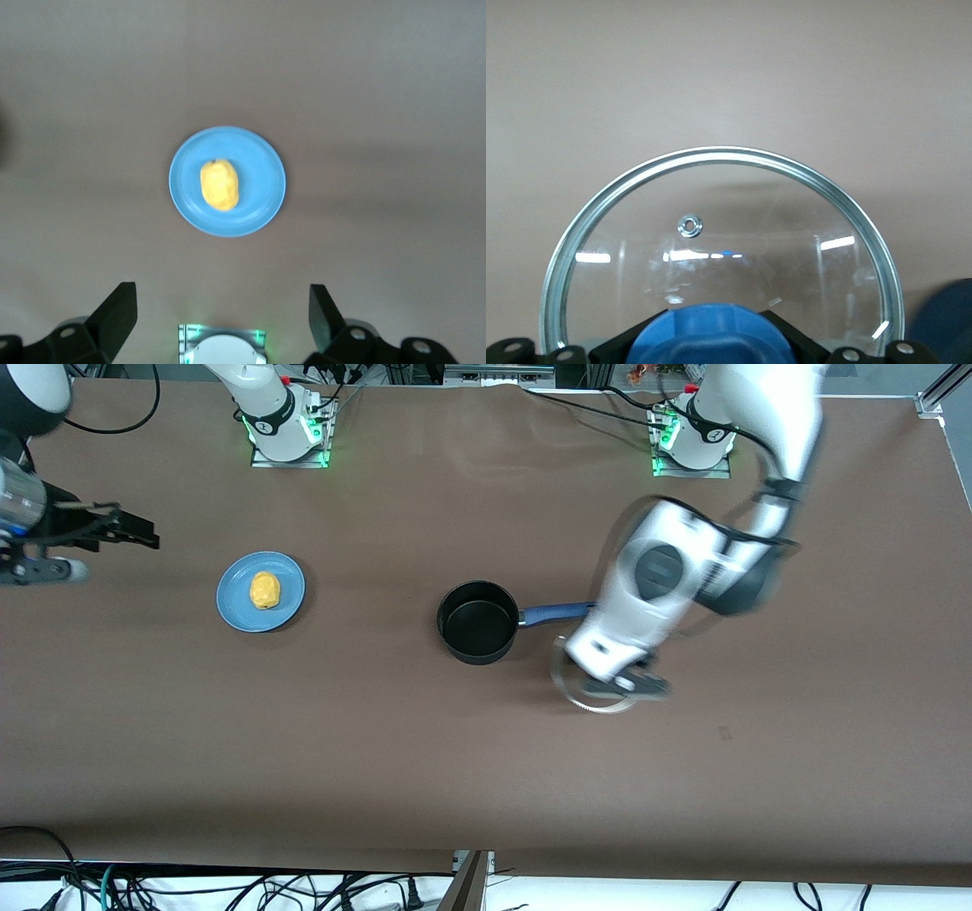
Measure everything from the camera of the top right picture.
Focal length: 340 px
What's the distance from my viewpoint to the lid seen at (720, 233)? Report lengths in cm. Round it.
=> Looks like 35 cm.
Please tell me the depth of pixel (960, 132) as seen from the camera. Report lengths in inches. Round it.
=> The camera is 13 in from pixel (960, 132).
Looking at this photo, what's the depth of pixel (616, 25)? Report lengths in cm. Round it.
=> It's 34 cm away.
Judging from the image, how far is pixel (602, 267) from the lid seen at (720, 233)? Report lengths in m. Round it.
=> approx 0.12 m
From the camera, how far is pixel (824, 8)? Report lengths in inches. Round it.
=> Maybe 13 in.
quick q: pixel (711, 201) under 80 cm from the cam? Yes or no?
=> Yes.
